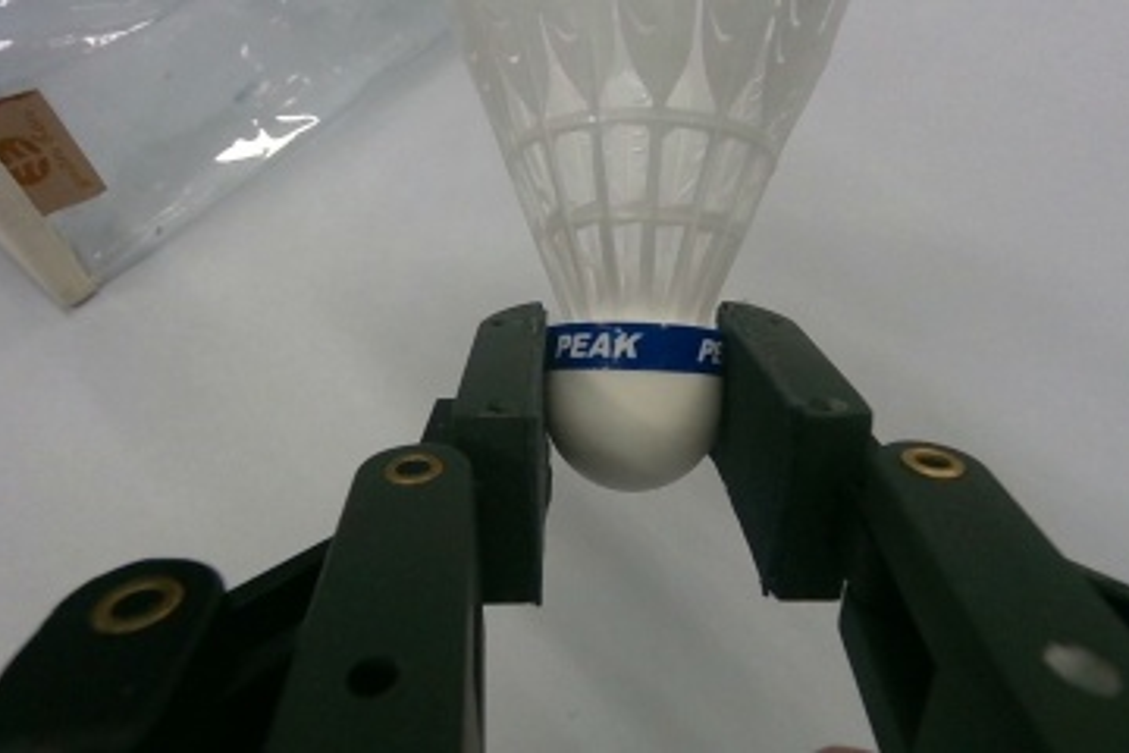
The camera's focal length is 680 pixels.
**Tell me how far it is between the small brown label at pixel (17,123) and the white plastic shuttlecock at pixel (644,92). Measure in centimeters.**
Around 17.7 cm

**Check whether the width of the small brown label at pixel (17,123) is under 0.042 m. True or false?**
True

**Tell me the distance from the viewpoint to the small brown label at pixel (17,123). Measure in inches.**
Around 6.7 in

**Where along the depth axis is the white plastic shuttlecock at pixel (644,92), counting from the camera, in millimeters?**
Around 82 mm

